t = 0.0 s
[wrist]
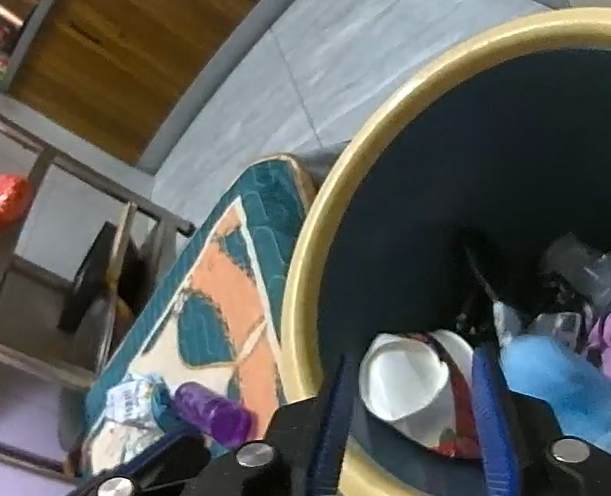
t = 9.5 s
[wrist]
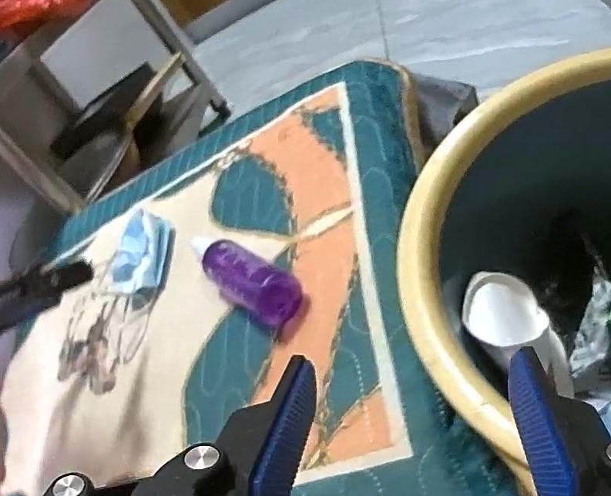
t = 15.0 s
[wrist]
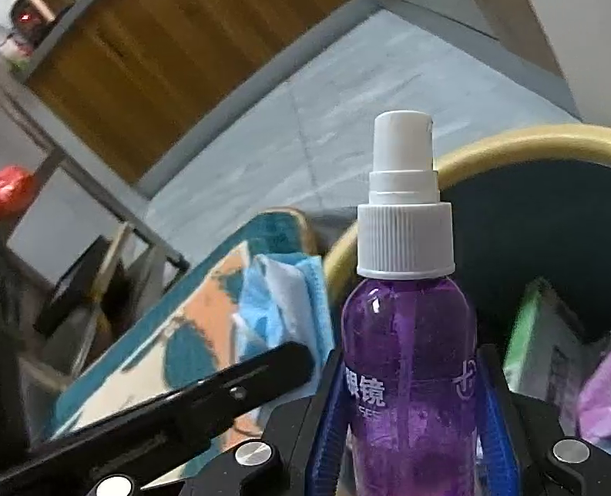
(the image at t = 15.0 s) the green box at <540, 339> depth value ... 11.8 inches.
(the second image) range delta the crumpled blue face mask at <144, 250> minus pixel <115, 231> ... -4.6 inches.
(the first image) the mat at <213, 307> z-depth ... 16.7 inches.
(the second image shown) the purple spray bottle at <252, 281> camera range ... 10.8 inches.
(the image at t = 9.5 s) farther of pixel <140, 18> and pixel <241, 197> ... Pixel <140, 18>.
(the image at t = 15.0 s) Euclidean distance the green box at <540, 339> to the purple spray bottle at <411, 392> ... 9.9 inches.
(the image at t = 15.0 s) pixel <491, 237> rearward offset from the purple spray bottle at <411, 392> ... 8.8 inches.
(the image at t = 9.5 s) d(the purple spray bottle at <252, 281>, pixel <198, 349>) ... 3.1 inches.
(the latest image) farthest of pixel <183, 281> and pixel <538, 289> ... Pixel <183, 281>.
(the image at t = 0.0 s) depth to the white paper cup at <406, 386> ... 9.5 inches.
